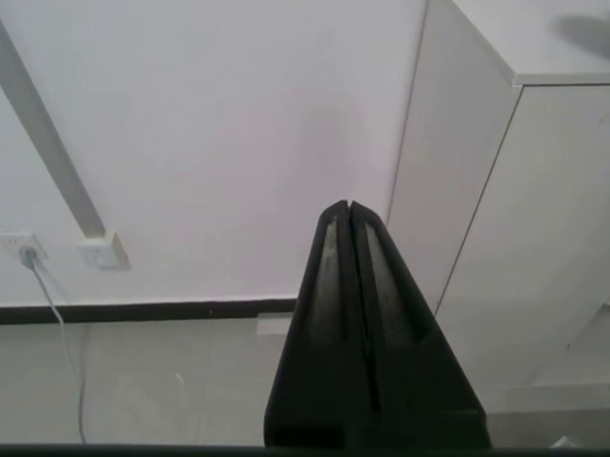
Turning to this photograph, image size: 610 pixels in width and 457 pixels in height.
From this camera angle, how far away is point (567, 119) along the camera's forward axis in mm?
311

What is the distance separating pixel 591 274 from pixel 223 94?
0.500m

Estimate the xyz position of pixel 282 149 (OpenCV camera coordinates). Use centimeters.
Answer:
(-3.3, -11.6, 61.0)

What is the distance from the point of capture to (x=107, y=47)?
503 millimetres

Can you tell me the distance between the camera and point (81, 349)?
0.833 meters

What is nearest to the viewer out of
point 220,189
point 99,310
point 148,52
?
point 148,52

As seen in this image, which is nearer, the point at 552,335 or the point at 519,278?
the point at 519,278

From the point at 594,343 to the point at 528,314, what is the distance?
340 mm

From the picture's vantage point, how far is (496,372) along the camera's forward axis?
643 mm

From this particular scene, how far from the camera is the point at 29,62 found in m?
0.512

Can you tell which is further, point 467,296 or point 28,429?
point 28,429

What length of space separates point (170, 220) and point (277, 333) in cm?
33.2

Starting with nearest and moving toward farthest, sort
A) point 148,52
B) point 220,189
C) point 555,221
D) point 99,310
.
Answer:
point 555,221, point 148,52, point 220,189, point 99,310

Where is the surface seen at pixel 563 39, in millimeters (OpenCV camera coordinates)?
(202, -148, 319)

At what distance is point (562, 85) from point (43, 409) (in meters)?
0.927

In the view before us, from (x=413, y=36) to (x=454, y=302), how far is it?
326mm

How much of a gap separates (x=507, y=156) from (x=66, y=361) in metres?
0.862

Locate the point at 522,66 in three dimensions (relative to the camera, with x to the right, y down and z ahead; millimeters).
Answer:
(154, -114, 288)

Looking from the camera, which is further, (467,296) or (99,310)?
(99,310)

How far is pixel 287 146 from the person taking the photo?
0.607 meters

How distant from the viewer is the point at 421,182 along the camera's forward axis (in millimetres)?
524

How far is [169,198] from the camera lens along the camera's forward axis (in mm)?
661

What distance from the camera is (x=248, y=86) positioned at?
21.42 inches
